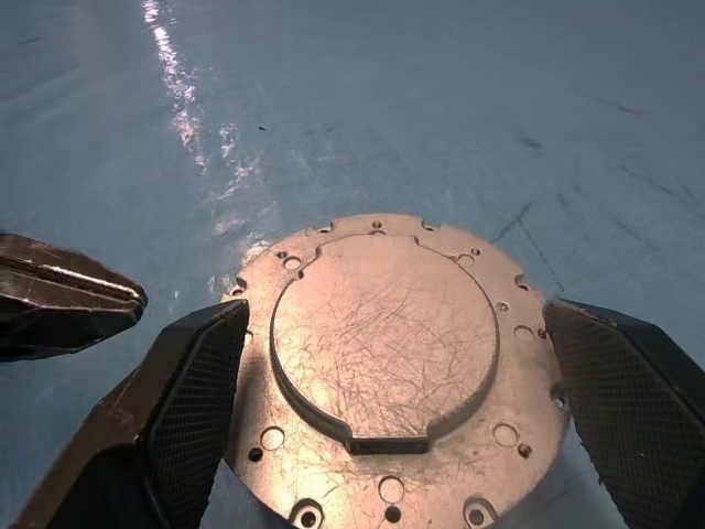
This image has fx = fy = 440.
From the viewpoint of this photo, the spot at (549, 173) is 20.8 centimeters away.
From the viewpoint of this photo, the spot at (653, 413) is 6.6 centimeters away.
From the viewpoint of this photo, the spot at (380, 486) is 8.3 centimeters away.
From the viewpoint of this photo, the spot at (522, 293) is 11.1 centimeters away.
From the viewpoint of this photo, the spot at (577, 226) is 18.7 centimeters away.
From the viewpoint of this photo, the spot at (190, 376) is 7.1 centimeters away.
